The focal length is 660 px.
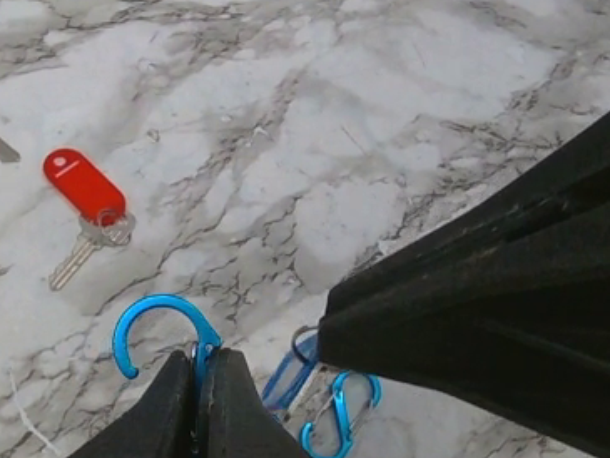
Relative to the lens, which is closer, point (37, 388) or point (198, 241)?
point (37, 388)

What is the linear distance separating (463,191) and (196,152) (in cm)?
15.1

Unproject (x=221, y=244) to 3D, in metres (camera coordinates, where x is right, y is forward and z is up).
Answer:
(-0.042, 0.324, -0.008)

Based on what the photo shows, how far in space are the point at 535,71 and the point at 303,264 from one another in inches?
8.56

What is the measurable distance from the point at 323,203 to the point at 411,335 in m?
0.219

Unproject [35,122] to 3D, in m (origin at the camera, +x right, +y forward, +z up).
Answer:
(-0.136, 0.325, 0.054)

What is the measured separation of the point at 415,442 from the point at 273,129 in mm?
178

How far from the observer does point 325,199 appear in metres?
0.353

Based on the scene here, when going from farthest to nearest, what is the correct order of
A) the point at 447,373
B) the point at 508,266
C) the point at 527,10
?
the point at 527,10 > the point at 447,373 > the point at 508,266

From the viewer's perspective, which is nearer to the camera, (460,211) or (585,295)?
(585,295)

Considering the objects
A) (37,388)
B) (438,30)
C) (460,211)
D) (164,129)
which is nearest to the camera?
(37,388)

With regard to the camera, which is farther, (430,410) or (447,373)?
(430,410)

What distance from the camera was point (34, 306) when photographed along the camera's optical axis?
28.3cm

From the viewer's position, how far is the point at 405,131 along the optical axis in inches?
15.31

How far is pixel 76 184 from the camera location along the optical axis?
31.3 centimetres

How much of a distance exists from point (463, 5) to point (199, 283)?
267 mm

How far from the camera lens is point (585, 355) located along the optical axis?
0.121 meters

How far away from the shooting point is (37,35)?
0.349 m

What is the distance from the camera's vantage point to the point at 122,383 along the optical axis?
279 mm

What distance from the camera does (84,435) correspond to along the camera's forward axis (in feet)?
0.869

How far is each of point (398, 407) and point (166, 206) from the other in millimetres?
149

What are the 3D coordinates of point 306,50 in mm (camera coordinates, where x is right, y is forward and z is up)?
(0, 395, 103)

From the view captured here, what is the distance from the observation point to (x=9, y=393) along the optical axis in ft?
0.865
